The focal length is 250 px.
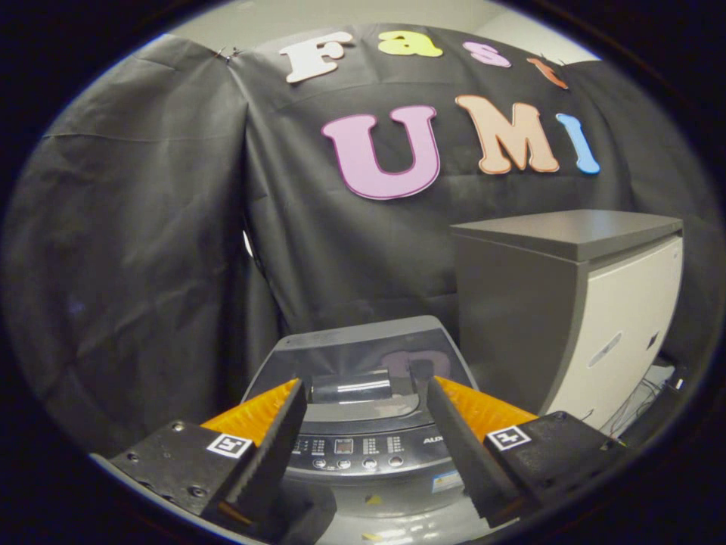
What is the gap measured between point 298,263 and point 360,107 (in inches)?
17.96

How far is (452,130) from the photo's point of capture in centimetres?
45.7

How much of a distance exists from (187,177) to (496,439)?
0.596 m

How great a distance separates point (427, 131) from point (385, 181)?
176 millimetres

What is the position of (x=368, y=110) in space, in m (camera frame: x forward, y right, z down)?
(0.461, 0.010, -0.433)

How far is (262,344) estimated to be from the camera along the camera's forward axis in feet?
1.780

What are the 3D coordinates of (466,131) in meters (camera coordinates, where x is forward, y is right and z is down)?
(0.452, 0.238, -0.382)

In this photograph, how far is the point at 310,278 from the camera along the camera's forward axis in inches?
22.40

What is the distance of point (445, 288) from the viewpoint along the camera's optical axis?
54.4 cm

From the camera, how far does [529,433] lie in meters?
0.057

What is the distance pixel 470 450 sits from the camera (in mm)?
63

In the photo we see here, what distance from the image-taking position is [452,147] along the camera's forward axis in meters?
0.470

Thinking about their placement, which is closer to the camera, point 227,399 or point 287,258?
point 227,399

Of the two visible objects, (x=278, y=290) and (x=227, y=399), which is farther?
(x=278, y=290)

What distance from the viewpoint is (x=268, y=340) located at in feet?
1.839

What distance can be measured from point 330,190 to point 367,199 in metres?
0.086

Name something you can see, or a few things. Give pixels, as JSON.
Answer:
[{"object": "washing machine", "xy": [363, 356]}]
